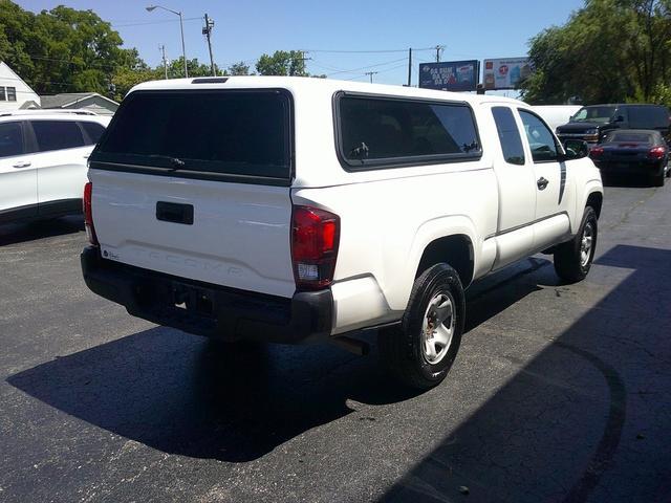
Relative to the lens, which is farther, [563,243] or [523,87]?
[523,87]

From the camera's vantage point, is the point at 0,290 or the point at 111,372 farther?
the point at 0,290

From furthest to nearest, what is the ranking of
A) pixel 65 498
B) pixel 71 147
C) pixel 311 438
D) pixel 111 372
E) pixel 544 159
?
1. pixel 71 147
2. pixel 544 159
3. pixel 111 372
4. pixel 311 438
5. pixel 65 498

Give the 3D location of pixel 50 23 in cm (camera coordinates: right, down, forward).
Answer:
(-3304, -2647, 7294)

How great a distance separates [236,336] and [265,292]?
0.34m

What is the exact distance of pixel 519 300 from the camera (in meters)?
6.29

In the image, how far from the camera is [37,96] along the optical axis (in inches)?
2238

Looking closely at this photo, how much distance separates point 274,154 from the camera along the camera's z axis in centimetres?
338

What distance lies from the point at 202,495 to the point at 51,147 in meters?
7.84

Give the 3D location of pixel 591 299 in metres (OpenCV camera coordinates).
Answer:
(2.57, 0.48, 6.29)

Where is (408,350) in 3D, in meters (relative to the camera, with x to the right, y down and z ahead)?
(0.45, 0.61, 3.88)

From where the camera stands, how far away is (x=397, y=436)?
3590 millimetres

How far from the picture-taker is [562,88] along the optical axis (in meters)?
41.7

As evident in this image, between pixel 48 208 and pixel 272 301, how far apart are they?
23.5 ft

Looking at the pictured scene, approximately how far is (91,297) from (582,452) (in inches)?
195

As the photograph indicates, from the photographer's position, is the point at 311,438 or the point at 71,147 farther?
the point at 71,147

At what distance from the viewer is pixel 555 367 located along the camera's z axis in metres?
4.57

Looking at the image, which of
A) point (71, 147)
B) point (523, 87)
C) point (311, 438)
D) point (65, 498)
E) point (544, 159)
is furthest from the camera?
point (523, 87)

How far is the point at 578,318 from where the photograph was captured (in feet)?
18.7

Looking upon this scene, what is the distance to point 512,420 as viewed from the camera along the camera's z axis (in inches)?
148

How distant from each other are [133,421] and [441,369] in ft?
6.53

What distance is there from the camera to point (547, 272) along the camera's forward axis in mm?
7387

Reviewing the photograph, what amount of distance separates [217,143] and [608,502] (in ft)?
9.12
